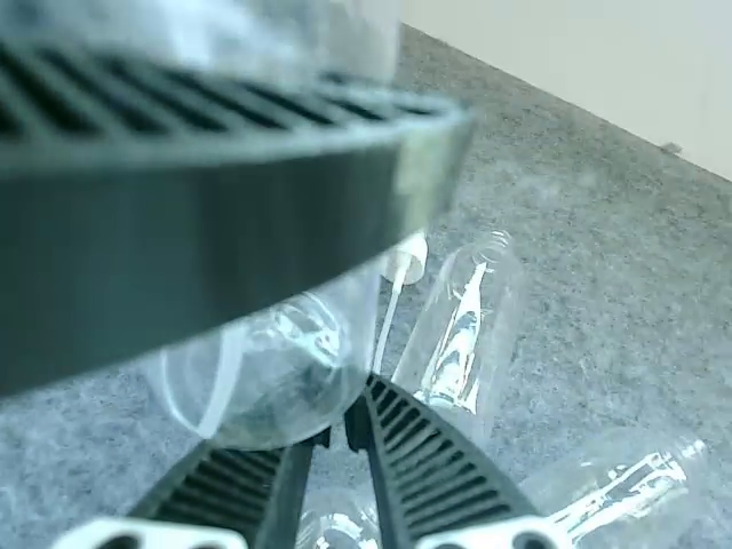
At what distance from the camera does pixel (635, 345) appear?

266 millimeters

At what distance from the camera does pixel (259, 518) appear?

80 millimeters

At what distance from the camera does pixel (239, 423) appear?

100 millimeters

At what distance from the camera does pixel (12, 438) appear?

175 millimeters

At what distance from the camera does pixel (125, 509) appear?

168 millimeters

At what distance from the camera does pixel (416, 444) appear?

96 millimeters

